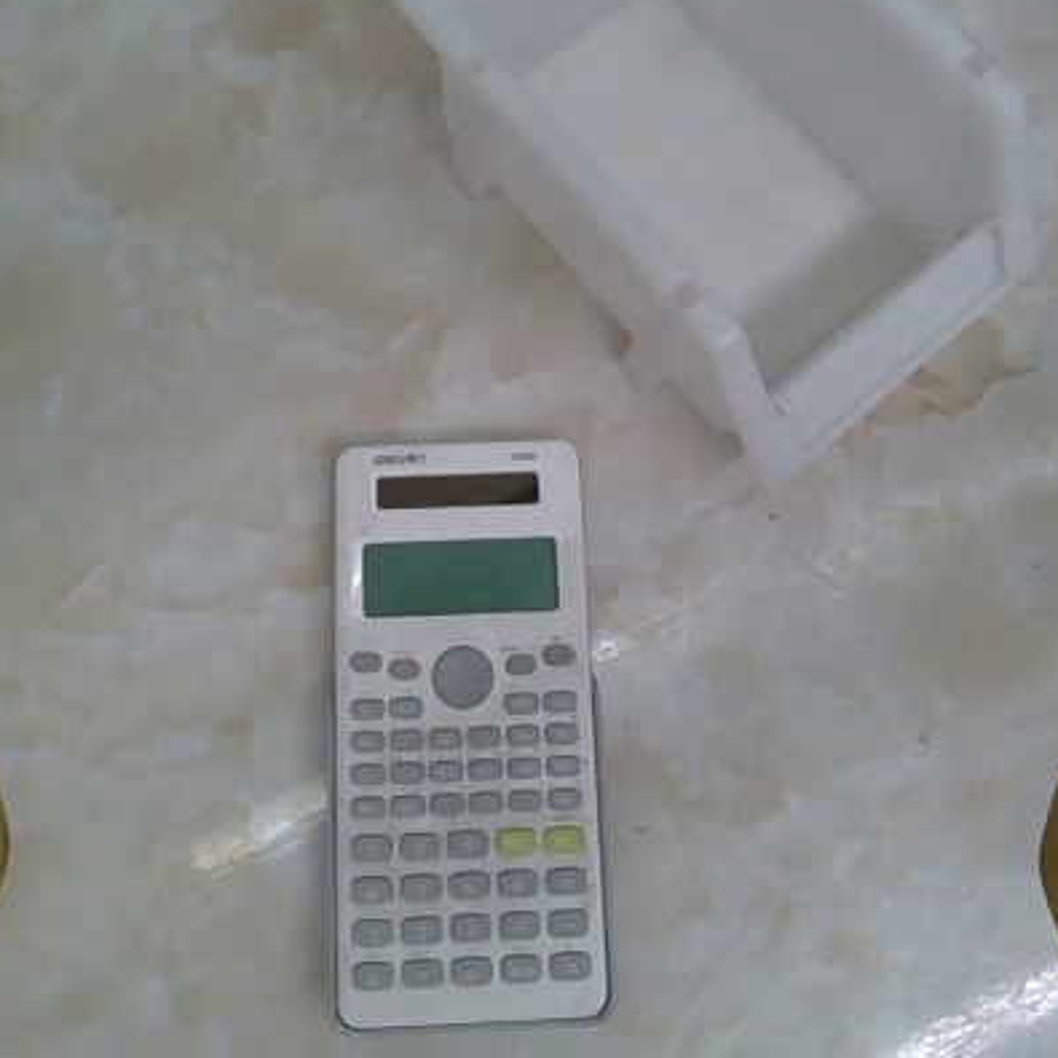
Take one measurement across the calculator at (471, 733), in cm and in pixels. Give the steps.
True span: about 7.8 cm
Edges: (334, 740), (596, 727)
Span in pixels = sqrt((596 - 334)^2 + (740 - 727)^2) = 262 px
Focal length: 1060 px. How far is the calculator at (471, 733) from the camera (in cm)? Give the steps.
Distance from the camera = focal length * true span / span in pixels = 1060 * 7.8 / 262 = 31.6 cm
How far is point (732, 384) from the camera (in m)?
0.29
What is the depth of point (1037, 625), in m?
0.34
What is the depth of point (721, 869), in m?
0.32
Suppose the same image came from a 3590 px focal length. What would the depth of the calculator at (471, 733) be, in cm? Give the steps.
Distance from the camera = focal length * true span / span in pixels = 3590 * 7.8 / 262 = 106.9 cm
